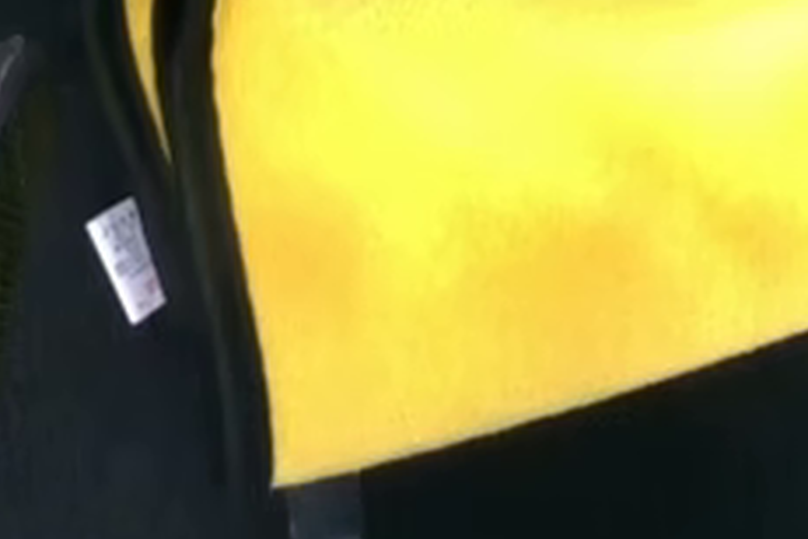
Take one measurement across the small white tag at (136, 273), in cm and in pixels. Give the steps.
Physical size ≈ 2.5 cm
Opposite edges: (107, 209), (154, 314)
Size in pixels = sqrt((154 - 107)^2 + (314 - 209)^2) = 115 px
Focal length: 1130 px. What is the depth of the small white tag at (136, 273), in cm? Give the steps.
Distance = focal length * physical size / size in pixels = 1130 * 2.5 / 115 = 24.6 cm
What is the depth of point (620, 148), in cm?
23.8
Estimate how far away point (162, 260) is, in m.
0.241
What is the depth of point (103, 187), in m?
0.243
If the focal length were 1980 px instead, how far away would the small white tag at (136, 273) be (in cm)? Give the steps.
Distance = focal length * physical size / size in pixels = 1980 * 2.5 / 115 = 43.0 cm
